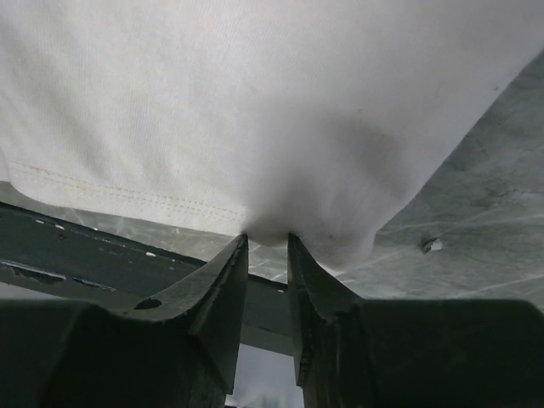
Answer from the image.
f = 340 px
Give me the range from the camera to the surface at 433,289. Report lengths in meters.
approx. 0.170 m
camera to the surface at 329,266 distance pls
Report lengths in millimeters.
approx. 159 mm
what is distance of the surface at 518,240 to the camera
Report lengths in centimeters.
approx. 13.0 cm
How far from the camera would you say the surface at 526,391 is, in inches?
approx. 1.1 in
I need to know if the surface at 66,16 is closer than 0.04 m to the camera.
no
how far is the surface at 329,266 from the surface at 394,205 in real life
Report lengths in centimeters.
approx. 5.3 cm
